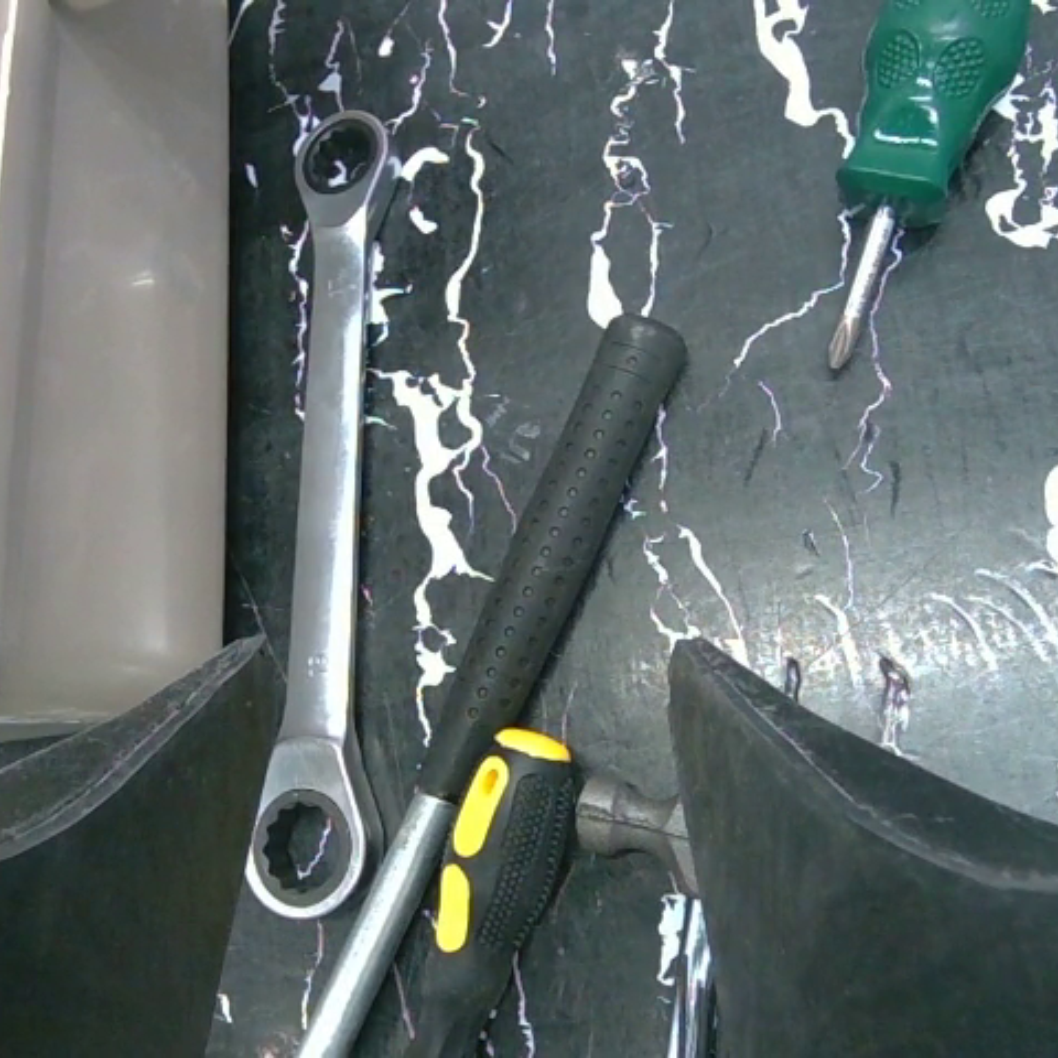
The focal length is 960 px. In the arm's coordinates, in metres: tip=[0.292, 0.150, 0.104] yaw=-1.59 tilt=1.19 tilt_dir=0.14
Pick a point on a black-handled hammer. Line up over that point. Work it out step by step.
Black-handled hammer: pixel (545, 532)
Where the gripper would land: (611, 715)
Offset right in the image ≈ -0.010 m
Offset up in the image ≈ 0.042 m
Image right, in the arm's axes = (cos(yaw), sin(yaw)) = (cos(-1.59), sin(-1.59)) = (-0.019, -1.000)
Image up, in the arm's axes = (-sin(yaw), cos(yaw)) = (1.000, -0.019)
Move = offset right × image right + offset up × image up = -0.010 × (-0.019, -1.000) + 0.042 × (1.000, -0.019) = (0.042, 0.009) m
Target = tip + move = (0.292, 0.150) + (0.042, 0.009) = (0.334, 0.159) m
Distance to move = √(0.042² + 0.009²) = 0.043 m
Already lined up (within 0.02 m)? 0.043 ≥ 0.02, so no
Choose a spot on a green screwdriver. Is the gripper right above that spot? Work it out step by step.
Green screwdriver: pixel (911, 113)
Where the gripper would land: (611, 715)
Offset right in the image ≈ 0.083 m
Offset up in the image ≈ 0.127 m
Image right, in the arm's axes = (cos(yaw), sin(yaw)) = (cos(-1.59), sin(-1.59)) = (-0.019, -1.000)
Image up, in the arm's axes = (-sin(yaw), cos(yaw)) = (1.000, -0.019)
Move = offset right × image right + offset up × image up = 0.083 × (-0.019, -1.000) + 0.127 × (1.000, -0.019) = (0.125, -0.085) m
Target = tip + move = (0.292, 0.150) + (0.125, -0.085) = (0.417, 0.065) m
Distance to move = √(0.125² + (-0.085)²) = 0.151 m
Lined up (within 0.02 m)? 0.151 ≥ 0.02, so no
